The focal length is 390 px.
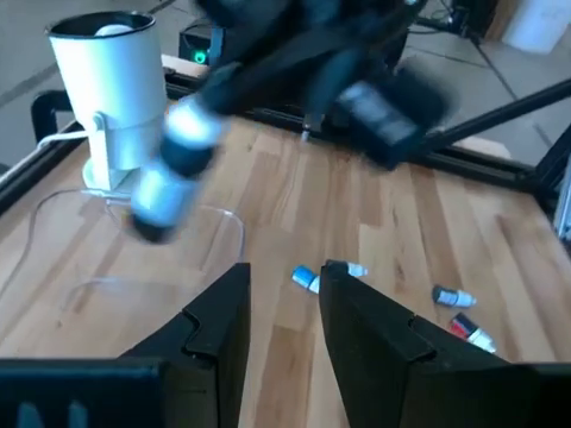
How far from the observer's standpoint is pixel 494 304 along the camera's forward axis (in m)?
0.483

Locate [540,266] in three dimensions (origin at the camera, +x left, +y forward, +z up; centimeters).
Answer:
(-35.5, 56.0, -7.4)

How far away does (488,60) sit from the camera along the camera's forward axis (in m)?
3.992

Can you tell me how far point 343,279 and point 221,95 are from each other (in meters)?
0.134

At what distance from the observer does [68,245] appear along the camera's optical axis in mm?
400

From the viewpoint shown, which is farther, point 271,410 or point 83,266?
point 83,266

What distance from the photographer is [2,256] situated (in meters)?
0.371

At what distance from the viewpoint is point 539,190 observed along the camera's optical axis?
2.305 feet

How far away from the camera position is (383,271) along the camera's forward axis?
0.481 m

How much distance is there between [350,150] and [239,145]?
20.0 centimetres

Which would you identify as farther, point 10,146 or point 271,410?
point 10,146

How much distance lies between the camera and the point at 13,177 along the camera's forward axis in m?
0.432

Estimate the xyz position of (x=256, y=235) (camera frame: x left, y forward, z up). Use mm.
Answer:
(37, 476, -27)

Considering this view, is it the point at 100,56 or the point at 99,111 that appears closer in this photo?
the point at 100,56

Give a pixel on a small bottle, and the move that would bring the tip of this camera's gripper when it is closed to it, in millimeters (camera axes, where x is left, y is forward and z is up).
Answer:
[162,178], offset (71, 103, 40)

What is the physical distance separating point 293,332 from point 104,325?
18.1 cm

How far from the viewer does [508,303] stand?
19.26 inches

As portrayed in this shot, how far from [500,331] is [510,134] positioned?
2.514 m
